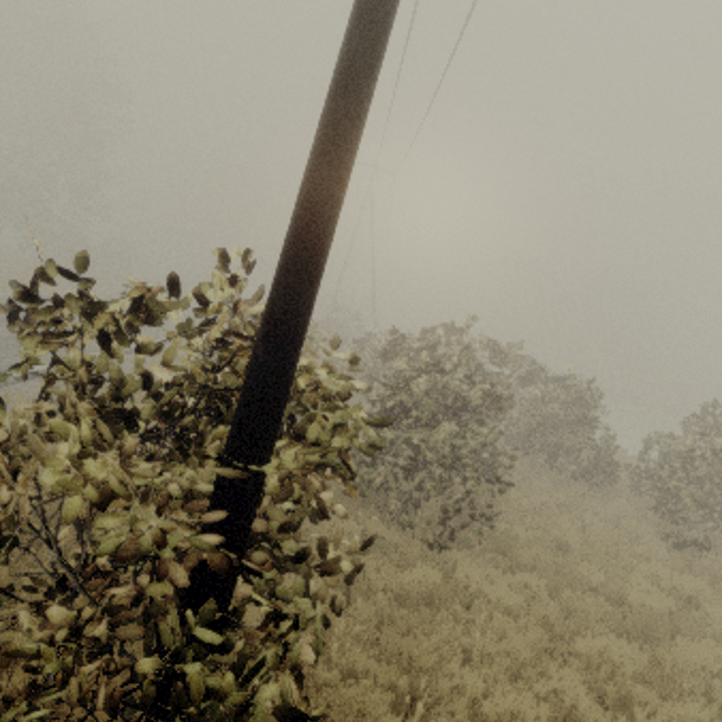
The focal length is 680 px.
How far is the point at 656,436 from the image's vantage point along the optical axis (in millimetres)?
19121

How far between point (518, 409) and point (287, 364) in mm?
15079

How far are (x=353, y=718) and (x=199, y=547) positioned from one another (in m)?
3.27

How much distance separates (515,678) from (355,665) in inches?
76.9

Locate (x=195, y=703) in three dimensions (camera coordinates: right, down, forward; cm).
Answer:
(-77, 155, 341)

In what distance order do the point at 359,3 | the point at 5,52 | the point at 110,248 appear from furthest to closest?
1. the point at 110,248
2. the point at 5,52
3. the point at 359,3

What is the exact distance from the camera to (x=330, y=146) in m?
3.64

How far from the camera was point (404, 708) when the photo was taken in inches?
257

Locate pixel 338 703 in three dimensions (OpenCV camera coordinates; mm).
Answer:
(-180, 2669, 5866)

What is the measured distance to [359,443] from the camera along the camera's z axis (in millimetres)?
4548

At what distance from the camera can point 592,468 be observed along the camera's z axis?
1827 centimetres

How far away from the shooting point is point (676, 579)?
38.6 feet

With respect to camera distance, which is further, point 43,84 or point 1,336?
point 43,84

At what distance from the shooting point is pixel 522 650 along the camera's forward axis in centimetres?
783

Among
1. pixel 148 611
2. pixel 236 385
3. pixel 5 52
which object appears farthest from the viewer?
pixel 5 52

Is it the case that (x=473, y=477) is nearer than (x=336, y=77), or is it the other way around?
(x=336, y=77)

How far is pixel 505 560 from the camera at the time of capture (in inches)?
439

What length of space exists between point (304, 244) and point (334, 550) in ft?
6.86

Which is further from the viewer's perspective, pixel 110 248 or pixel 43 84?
pixel 110 248

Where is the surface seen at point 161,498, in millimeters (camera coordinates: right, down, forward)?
(-1002, 663, 3553)
